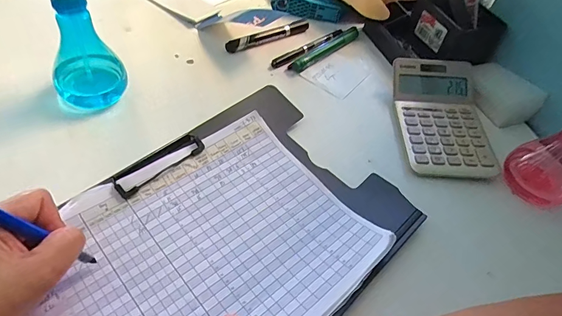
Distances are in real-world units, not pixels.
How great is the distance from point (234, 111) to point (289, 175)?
0.098 metres

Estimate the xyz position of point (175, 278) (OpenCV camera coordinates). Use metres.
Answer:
(-0.091, 0.104, 0.334)

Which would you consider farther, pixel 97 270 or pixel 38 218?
pixel 97 270

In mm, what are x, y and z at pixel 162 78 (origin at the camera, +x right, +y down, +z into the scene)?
(-149, -100, 490)

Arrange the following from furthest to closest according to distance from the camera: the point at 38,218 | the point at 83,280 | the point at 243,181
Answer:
the point at 243,181 > the point at 83,280 > the point at 38,218

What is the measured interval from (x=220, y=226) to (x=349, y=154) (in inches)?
6.84

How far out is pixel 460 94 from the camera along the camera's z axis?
1.675ft

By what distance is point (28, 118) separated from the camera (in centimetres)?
41.9

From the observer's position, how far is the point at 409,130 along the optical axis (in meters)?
0.475

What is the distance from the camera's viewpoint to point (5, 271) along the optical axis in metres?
0.249

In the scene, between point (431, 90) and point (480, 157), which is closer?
point (480, 157)

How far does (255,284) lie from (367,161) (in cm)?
19.3

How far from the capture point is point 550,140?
0.456m

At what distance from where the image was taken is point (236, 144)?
42.6 centimetres

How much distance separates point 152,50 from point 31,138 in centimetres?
19.1

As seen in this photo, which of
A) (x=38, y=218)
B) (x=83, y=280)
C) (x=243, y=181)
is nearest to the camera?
(x=38, y=218)

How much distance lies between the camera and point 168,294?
0.325m

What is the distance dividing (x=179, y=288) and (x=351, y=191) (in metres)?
0.200

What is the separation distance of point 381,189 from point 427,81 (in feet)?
0.608

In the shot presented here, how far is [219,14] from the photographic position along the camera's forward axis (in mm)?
589

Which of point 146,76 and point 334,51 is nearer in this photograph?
point 146,76

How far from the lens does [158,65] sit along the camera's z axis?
50.3cm

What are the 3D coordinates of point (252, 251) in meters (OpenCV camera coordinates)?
(-0.026, 0.087, 0.358)
